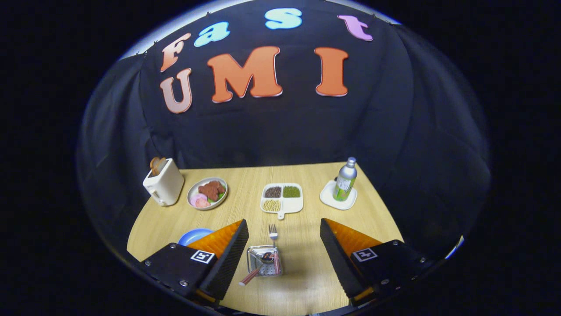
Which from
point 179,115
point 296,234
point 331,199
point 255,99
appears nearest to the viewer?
point 296,234

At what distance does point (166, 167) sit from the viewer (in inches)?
18.73

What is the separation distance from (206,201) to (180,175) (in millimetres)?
258

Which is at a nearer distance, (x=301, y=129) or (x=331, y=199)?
(x=331, y=199)

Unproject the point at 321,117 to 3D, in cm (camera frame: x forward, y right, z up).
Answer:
(60.2, 16.8, 24.0)

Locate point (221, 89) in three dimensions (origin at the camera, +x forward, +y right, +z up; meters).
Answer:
(0.530, -0.291, 0.390)

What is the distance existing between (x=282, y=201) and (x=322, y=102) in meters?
0.491

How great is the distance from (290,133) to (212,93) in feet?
1.455

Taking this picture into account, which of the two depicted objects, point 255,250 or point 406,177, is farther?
point 406,177

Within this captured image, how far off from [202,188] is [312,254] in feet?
1.701

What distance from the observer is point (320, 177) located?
60.0 cm

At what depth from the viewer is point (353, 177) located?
0.382 metres

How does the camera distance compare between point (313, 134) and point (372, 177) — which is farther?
point (372, 177)

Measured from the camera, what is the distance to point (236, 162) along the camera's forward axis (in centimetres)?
79.5

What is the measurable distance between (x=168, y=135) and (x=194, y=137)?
10.29 inches

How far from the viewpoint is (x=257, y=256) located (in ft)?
0.860

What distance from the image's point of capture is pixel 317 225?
0.402 meters

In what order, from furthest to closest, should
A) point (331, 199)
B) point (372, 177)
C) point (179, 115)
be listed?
point (372, 177)
point (179, 115)
point (331, 199)

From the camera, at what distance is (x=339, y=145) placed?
27.15 inches

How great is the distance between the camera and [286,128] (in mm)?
648

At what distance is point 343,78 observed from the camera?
470mm

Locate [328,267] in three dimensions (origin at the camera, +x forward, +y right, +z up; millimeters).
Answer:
(270, 115, -315)

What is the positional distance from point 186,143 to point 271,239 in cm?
79.3
